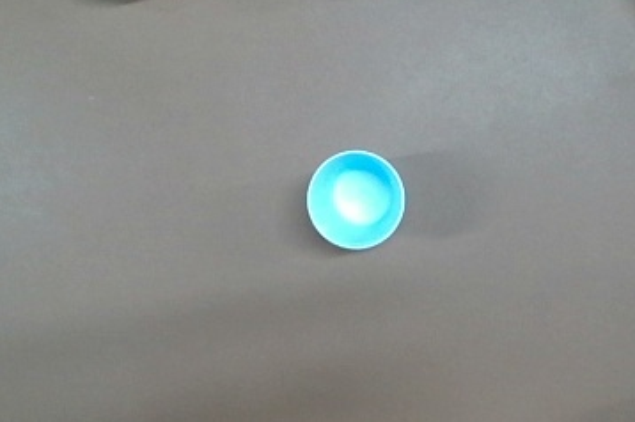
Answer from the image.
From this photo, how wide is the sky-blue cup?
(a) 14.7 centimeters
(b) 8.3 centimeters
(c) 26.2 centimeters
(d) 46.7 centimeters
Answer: (b) 8.3 centimeters
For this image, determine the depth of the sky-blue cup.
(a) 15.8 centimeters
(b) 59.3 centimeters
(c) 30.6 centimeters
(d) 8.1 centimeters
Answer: (b) 59.3 centimeters
